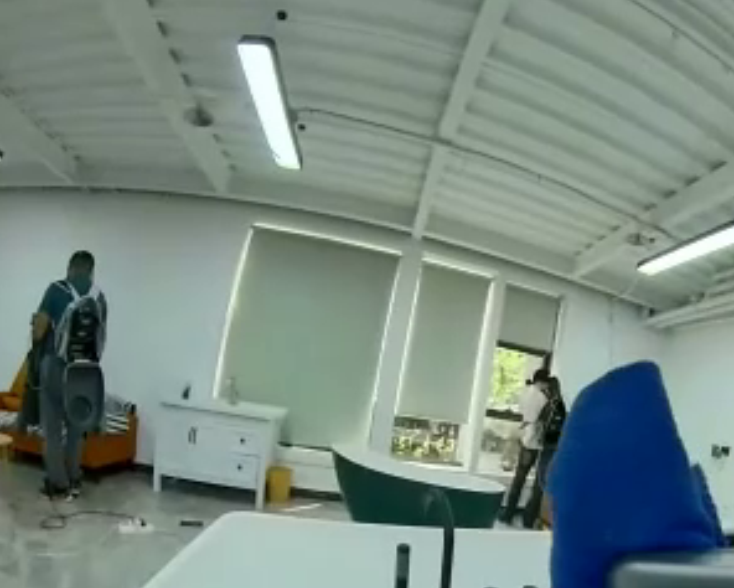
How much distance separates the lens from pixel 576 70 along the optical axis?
1.792 m

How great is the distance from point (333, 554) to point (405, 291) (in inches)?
121.17

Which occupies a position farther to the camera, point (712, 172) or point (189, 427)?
point (189, 427)

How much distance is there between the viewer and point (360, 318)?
3.906m

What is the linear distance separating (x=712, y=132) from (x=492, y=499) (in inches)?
107.28

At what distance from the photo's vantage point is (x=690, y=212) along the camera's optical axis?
2.035 m

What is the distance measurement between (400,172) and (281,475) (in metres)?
2.700

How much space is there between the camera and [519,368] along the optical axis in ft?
12.467

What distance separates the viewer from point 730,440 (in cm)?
220.0

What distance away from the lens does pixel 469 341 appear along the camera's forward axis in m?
3.854

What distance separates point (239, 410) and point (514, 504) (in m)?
2.583

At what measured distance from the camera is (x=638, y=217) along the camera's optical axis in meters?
2.591

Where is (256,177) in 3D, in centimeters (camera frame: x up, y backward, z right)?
(109.3, -389.0, -105.3)

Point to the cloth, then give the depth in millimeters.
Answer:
(626, 485), 88 millimeters

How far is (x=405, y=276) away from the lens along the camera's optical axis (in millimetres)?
3951

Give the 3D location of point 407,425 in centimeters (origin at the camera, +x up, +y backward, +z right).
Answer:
(-130.0, -369.8, 35.6)

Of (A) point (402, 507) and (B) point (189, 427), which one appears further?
(B) point (189, 427)

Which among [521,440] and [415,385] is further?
[415,385]
